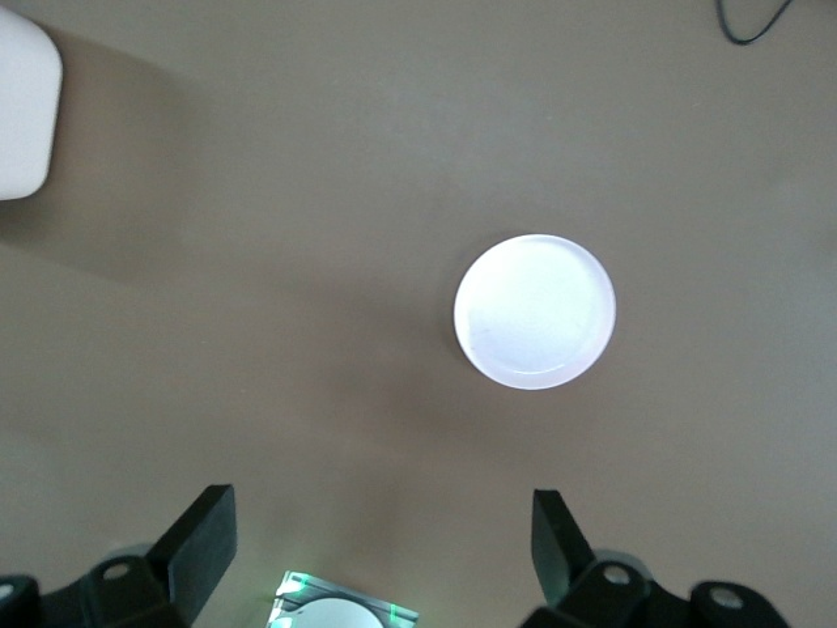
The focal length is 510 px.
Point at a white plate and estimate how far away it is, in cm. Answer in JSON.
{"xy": [536, 300], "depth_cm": 60.5}
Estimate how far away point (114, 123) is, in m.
0.58
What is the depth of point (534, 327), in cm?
61.2
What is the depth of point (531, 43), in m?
0.55
